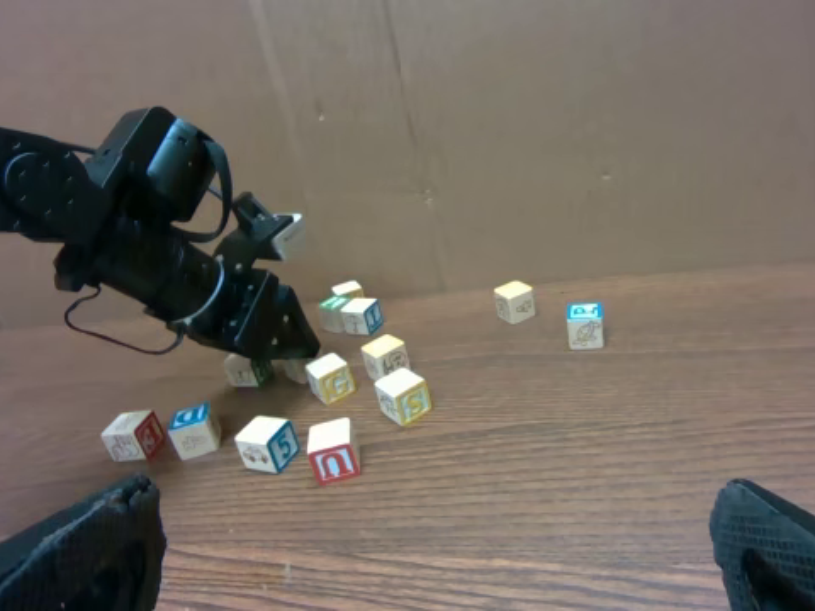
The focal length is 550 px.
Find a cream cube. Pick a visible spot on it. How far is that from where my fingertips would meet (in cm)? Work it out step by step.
Where the fingertips would meet: pixel (448, 505), depth ~ 9.5 cm
Cream cube: pixel (399, 387), depth ~ 42.7 cm
Forward = object depth - fingertip depth = 42.7 - 9.5 = 33.2 cm
Right of the fingertips ~ -3.9 cm
Down from the fingertips ~ 3.1 cm
Distance = sqrt(forward**2 + right**2 + down**2) = sqrt(33.2**2 + (-3.9)**2 + 3.1**2) = 33.6 cm
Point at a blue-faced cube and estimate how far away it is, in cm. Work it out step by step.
Position in the image: (584, 313)
Edges: (585, 302), (585, 348)
Apparent size = 348 - 302 = 46 px
True size ~ 4.0 cm
Distance = focal length * true size / apparent size = 550 * 4.0 / 46 = 47.8 cm
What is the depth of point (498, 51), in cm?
53.4
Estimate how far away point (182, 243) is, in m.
0.408
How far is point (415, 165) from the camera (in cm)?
60.3
